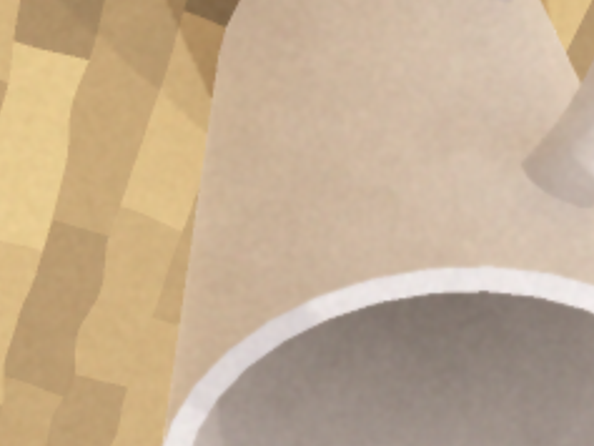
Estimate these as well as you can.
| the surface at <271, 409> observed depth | 172mm. |
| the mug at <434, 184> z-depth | 122mm. |
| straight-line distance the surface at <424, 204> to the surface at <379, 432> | 73mm. |
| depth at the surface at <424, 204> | 118mm. |
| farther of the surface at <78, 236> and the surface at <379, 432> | The surface at <78, 236>. |
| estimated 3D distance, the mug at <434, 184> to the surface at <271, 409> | 65mm. |
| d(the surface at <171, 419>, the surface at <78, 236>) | 126mm. |
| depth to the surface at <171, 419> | 121mm. |
